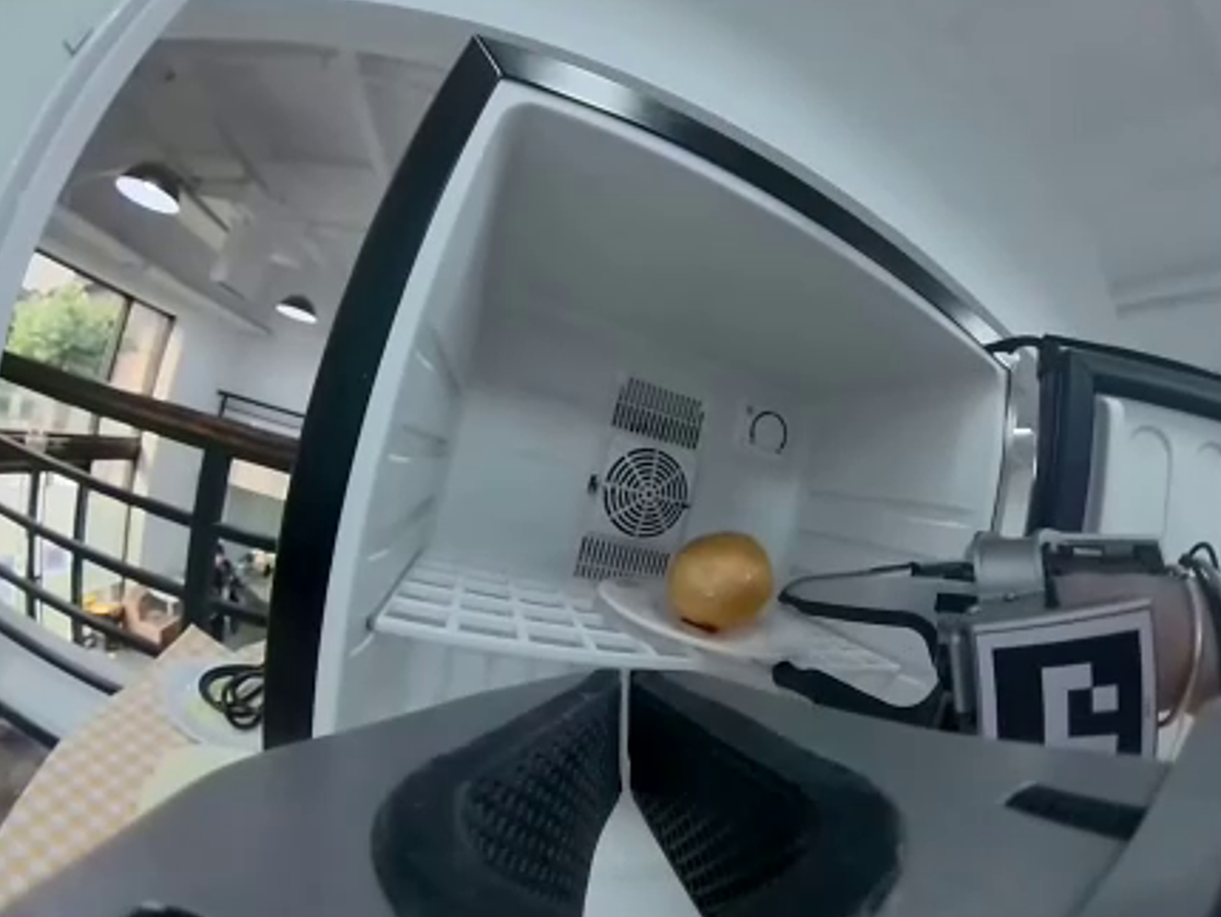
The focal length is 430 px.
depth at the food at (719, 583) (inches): 10.1
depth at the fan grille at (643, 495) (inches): 15.3
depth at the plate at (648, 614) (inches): 10.5
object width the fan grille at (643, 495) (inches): 3.3
